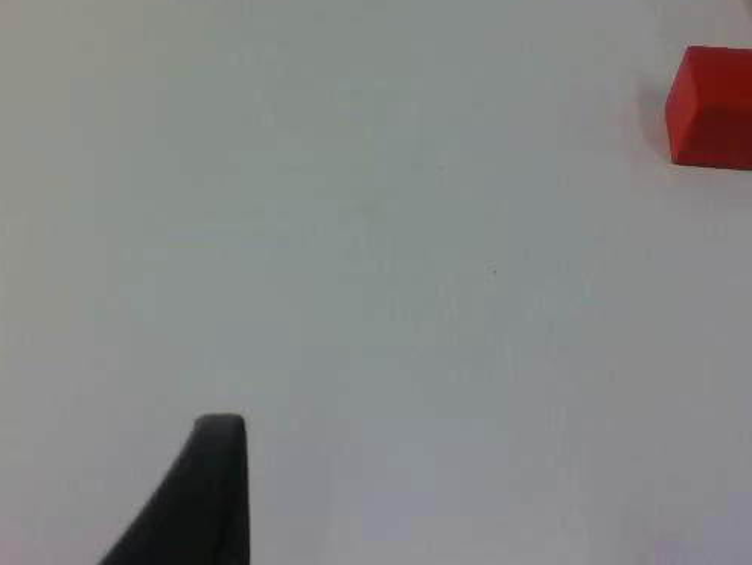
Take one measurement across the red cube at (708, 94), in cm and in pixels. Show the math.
Actual size ≈ 6.6 cm
Endpoints: (708, 47), (708, 166)
Apparent size = 166 − 47 = 119 px
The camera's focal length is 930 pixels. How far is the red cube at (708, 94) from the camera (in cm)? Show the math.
Depth = focal length × actual size ÷ apparent size = 930 × 6.6 ÷ 119 = 51.6 cm
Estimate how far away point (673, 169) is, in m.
0.538
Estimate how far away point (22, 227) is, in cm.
52.9
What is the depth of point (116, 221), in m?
0.529
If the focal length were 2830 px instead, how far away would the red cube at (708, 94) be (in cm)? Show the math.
Depth = focal length × actual size ÷ apparent size = 2830 × 6.6 ÷ 119 = 157.0 cm
